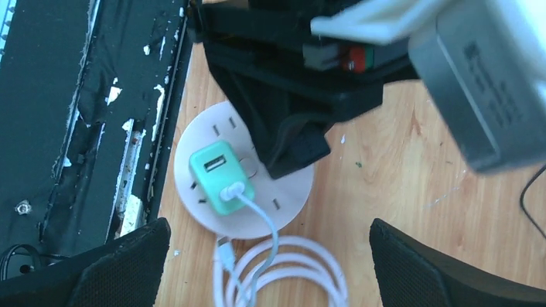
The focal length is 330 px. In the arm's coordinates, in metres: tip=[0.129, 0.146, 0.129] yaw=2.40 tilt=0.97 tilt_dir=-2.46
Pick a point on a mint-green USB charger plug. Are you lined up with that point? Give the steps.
Mint-green USB charger plug: at (215, 166)
Spot straight below the gripper: (245, 222)
Gap right in the picture ~ -0.023 m
Gap up in the picture ~ 0.031 m
Picture right, in the arm's axes = (cos(yaw), sin(yaw)) = (cos(2.40), sin(2.40)) = (-0.737, 0.675)
Picture up, in the arm's axes = (-sin(yaw), cos(yaw)) = (-0.675, -0.737)
Move = gap right * picture right + gap up * picture up = -0.023 * (-0.737, 0.675) + 0.031 * (-0.675, -0.737) = (-0.004, -0.038) m
New position = tip + move = (0.129, 0.146) + (-0.004, -0.038) = (0.125, 0.108) m
Distance to move = sqrt((-0.004)**2 + (-0.038)**2) = 0.038 m
Lined up (within 0.02 m)? 0.038 >= 0.02, so no
